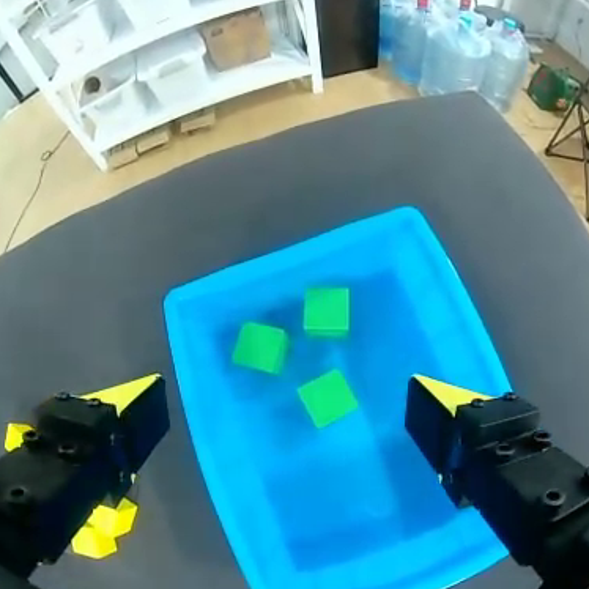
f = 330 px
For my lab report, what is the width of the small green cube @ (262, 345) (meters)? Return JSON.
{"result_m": 0.034}
